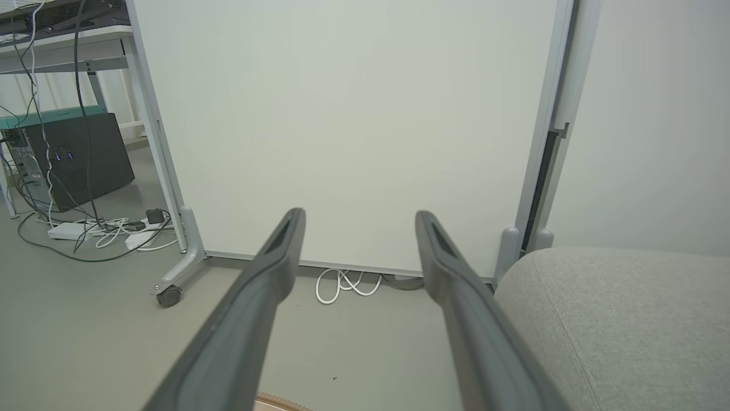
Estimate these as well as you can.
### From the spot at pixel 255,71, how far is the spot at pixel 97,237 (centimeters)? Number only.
114.6

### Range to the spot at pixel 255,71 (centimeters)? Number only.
66.6

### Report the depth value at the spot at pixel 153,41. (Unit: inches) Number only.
26.9

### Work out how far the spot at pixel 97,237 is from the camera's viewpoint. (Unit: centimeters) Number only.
118.5

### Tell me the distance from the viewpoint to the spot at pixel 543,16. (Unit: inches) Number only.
20.5

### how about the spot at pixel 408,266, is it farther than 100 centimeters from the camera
No

